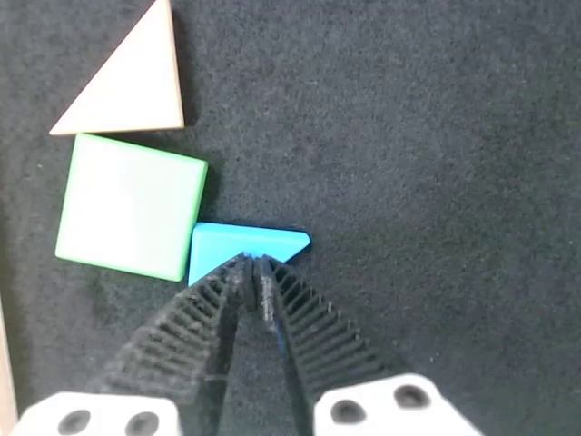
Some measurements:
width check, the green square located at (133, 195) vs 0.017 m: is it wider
Yes.

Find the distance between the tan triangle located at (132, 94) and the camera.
~11.5 cm.

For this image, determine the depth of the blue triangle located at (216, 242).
~11.7 cm.

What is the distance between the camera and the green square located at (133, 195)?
~11.4 cm.

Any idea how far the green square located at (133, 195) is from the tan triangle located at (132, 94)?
~2.8 cm.

